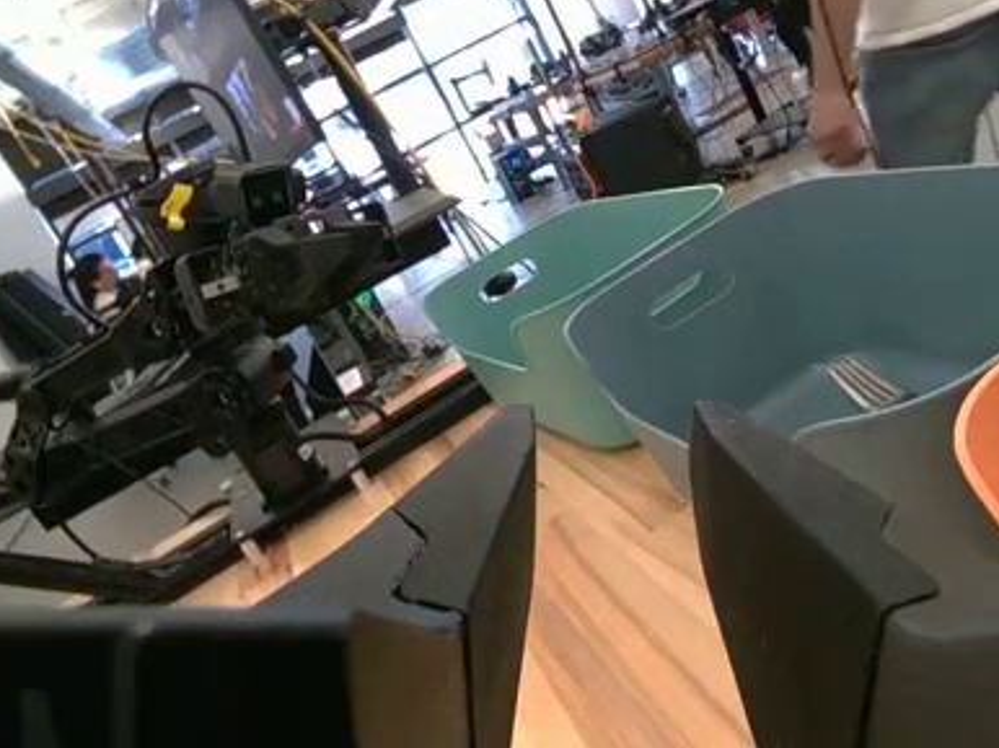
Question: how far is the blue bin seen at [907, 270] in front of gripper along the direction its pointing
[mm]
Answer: 337 mm.

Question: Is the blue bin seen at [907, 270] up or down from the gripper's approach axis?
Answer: Down.

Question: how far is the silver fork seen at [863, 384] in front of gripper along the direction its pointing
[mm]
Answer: 343 mm.

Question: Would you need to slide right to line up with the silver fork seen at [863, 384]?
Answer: Yes.

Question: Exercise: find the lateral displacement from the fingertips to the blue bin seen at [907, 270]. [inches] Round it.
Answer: 7 in to the right.

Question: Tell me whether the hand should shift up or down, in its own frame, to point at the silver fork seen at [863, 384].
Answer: Down.

